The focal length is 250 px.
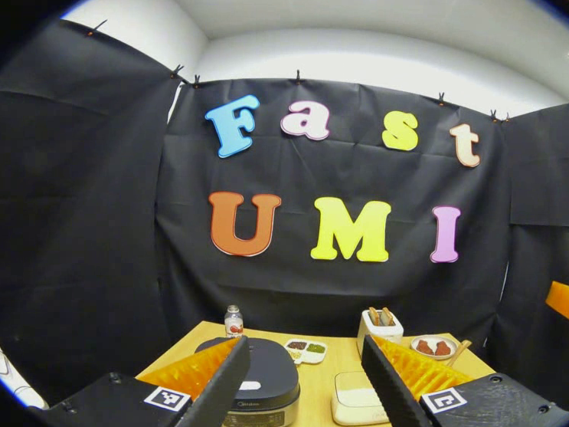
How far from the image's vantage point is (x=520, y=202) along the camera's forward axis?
736 millimetres

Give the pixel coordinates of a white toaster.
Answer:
(384, 332)

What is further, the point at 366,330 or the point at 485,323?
the point at 485,323

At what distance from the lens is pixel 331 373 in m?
0.568

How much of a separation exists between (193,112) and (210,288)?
959mm

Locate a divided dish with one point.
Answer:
[305,350]

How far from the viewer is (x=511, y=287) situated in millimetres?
686

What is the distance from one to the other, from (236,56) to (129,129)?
40.12 inches

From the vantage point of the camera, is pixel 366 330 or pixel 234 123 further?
pixel 234 123

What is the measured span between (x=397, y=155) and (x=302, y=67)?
2.773ft

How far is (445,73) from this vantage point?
1.030m

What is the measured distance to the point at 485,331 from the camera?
747mm

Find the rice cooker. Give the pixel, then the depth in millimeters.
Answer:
[259, 392], 291 millimeters

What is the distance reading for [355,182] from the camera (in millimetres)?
988

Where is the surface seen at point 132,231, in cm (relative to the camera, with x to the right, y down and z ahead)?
(-64.3, 6.5, 88.1)

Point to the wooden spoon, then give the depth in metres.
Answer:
[461, 349], 0.409 metres

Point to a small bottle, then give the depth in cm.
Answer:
(233, 321), 69.8 cm

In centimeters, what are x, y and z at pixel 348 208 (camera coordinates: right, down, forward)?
(26.5, -2.4, 98.8)

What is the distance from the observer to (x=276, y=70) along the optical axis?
1.248 meters

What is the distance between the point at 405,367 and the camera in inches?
3.35

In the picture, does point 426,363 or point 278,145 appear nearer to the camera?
point 426,363

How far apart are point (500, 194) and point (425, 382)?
1.192 m
